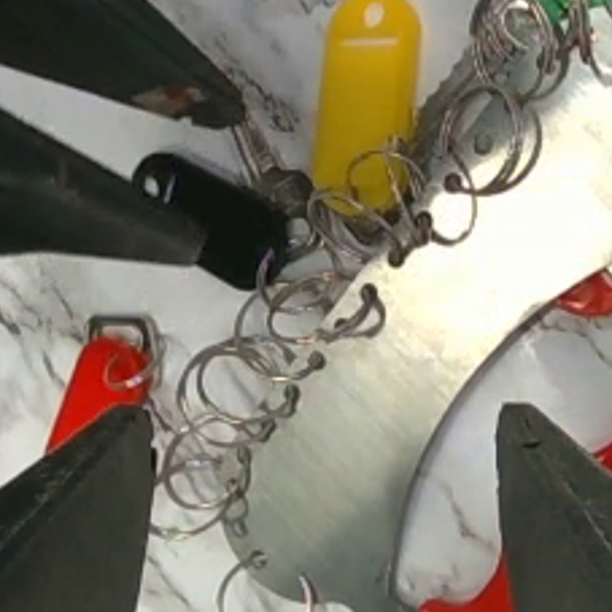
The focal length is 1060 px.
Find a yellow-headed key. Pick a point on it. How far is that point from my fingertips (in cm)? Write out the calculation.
Where the fingertips would meet: pixel (319, 429), depth ≈ 14.9 cm
Yellow-headed key: pixel (365, 82), depth ≈ 22.5 cm
Ahead = object depth - fingertip depth = 22.5 - 14.9 = 7.6 cm
Right of the fingertips ≈ 0.7 cm
Down from the fingertips ≈ -6.3 cm
Total distance = √(ahead² + right² + down²) = √(7.6² + 0.7² + (-6.3)²) = 9.9 cm
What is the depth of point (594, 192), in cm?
20.8
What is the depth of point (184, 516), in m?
0.260
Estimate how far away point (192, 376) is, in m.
0.257
